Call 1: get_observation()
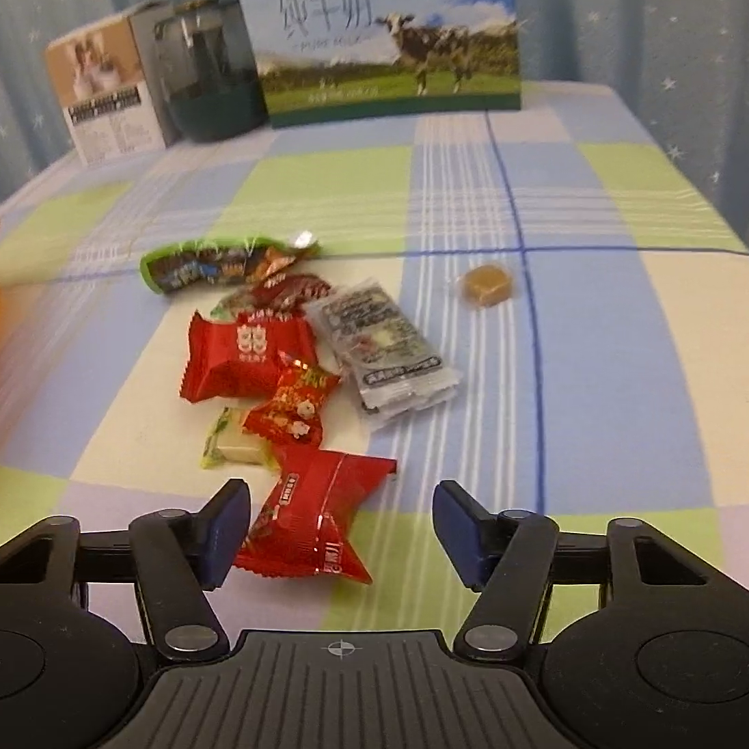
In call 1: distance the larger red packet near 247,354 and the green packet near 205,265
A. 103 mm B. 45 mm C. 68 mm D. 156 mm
A
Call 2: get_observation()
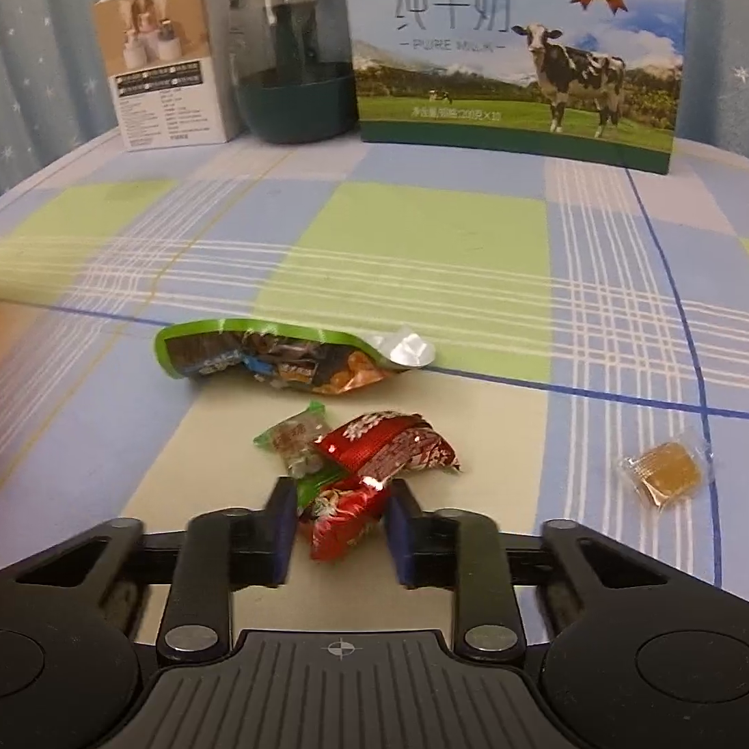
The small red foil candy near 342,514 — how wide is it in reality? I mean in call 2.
17 mm.
